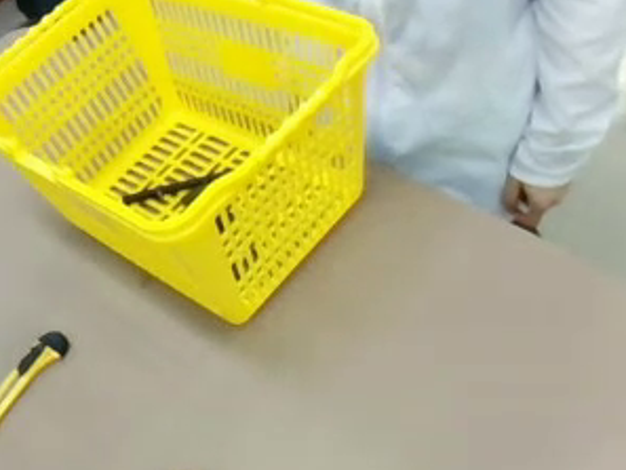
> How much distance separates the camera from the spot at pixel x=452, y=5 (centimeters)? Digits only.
65.5
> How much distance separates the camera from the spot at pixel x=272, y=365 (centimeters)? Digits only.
65.2
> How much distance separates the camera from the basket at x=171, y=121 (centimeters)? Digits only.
87.4
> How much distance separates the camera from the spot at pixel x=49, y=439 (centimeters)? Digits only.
64.9
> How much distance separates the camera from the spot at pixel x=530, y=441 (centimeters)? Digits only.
56.2
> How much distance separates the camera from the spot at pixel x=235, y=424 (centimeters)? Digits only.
62.3
